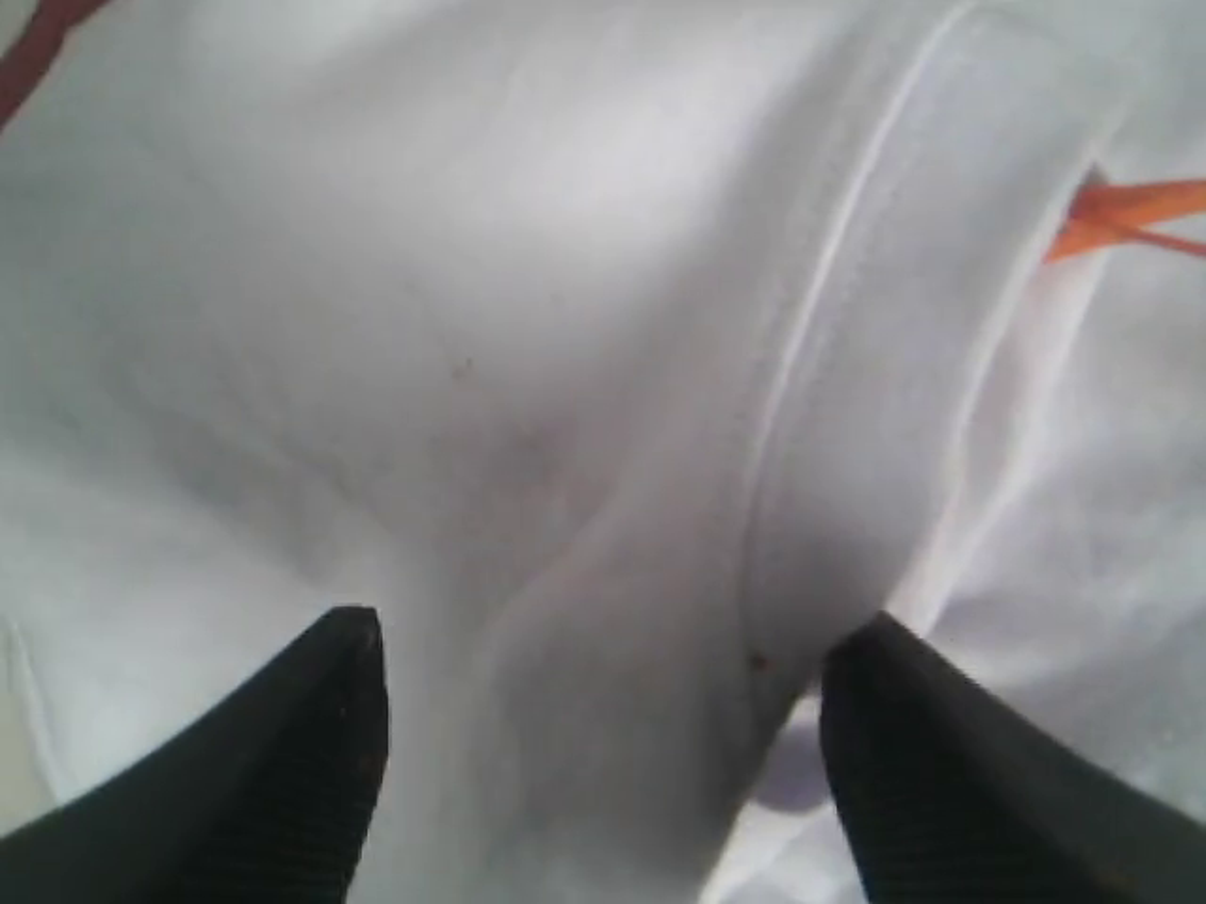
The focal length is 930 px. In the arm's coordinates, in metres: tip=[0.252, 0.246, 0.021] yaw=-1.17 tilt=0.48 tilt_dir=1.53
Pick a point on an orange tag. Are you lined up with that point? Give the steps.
Orange tag: pixel (1131, 215)
Going straight down, the gripper lands at: (682, 601)
Error right in the picture: about 0.056 m
Error up in the picture: about 0.060 m
Picture right, in the arm's axes = (cos(yaw), sin(yaw)) = (cos(-1.17), sin(-1.17)) = (0.390, -0.921)
Picture up, in the arm's axes = (-sin(yaw), cos(yaw)) = (0.921, 0.390)
Move = error right * picture right + error up * picture up = 0.056 * (0.390, -0.921) + 0.060 * (0.921, 0.390) = (0.077, -0.028) m
New position = tip + move = (0.252, 0.246) + (0.077, -0.028) = (0.329, 0.218) m
Distance to move = sqrt(0.077^2 + (-0.028)^2) = 0.082 m
Lined up (within 0.02 m)? 0.082 >= 0.02, so no
